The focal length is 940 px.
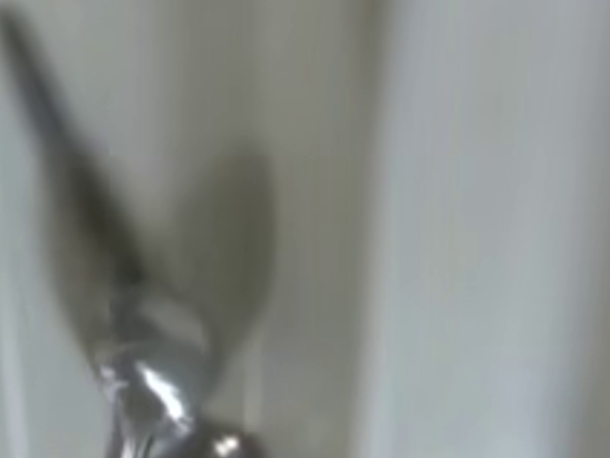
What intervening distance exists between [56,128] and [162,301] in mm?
42

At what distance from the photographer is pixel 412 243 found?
0.647 feet

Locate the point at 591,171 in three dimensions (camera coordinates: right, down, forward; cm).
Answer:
(5.3, -1.0, 19.6)

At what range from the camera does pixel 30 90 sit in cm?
17.4

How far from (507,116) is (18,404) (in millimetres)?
116

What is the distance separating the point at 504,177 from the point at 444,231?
0.60 inches

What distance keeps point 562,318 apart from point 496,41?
59 millimetres

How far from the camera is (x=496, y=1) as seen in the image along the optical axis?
0.185m

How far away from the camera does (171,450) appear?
0.203 meters

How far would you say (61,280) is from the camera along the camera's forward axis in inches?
7.33

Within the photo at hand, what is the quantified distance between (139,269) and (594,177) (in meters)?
0.090

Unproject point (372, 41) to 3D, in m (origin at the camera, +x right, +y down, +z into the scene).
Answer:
(0.011, -0.034, 0.181)

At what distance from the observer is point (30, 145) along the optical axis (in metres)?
0.177

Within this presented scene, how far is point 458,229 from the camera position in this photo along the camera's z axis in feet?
0.647

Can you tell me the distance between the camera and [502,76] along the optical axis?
0.620 feet

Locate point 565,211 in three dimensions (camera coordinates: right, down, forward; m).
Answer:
(0.050, -0.003, 0.199)

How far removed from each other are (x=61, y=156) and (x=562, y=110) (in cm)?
9.5

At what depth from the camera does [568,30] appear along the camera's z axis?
0.187 m
